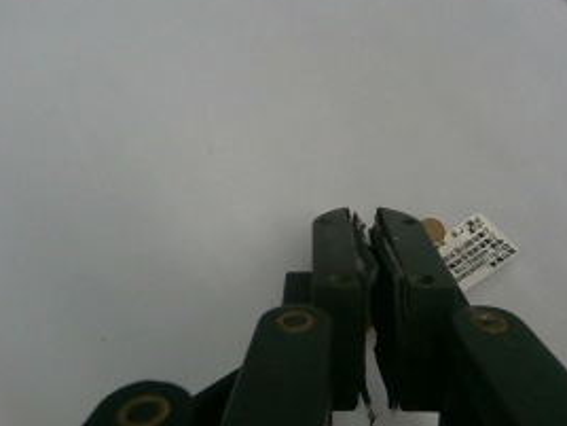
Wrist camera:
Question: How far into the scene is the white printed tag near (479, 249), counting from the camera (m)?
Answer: 0.112 m

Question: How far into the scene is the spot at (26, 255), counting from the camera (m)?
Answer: 0.121 m

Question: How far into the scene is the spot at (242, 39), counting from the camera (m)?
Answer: 0.136 m

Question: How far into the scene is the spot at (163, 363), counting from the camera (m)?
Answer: 0.111 m

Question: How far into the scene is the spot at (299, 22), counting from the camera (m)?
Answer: 0.136 m

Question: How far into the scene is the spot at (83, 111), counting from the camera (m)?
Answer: 0.132 m

